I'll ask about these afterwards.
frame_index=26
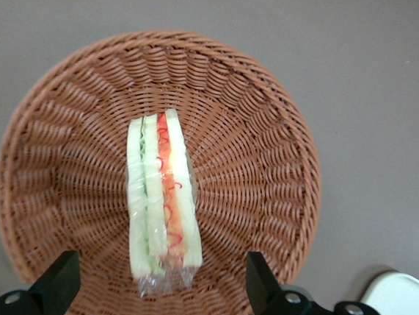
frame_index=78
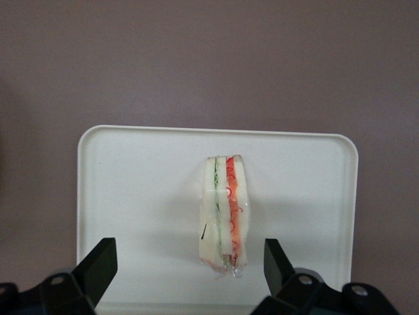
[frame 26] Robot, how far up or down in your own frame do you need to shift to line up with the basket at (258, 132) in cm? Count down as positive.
-6.4

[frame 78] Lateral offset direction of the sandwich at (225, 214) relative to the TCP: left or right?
right

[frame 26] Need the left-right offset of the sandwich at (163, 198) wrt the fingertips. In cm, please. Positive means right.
-0.4

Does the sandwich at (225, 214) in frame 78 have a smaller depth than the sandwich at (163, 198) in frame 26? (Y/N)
N.

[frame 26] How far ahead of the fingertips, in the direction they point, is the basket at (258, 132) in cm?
14.0

